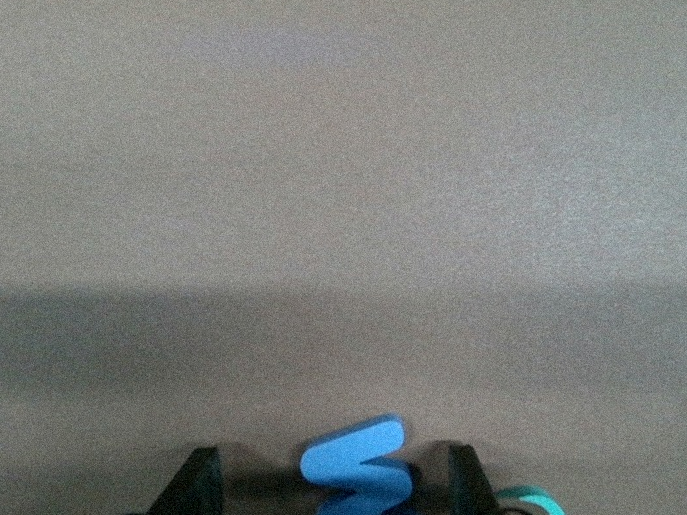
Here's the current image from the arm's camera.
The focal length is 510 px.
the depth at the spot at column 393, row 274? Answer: 15.5 cm
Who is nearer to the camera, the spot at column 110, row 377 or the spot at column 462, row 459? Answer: The spot at column 462, row 459
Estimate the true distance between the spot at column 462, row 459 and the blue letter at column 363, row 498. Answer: 3.3 cm
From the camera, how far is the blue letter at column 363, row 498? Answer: 14.7 cm
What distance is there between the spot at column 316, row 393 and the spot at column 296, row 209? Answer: 5.7 cm
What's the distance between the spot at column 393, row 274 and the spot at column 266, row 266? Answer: 3.9 cm
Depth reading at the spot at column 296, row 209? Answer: 15.7 cm
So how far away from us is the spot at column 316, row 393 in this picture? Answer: 15.5 cm
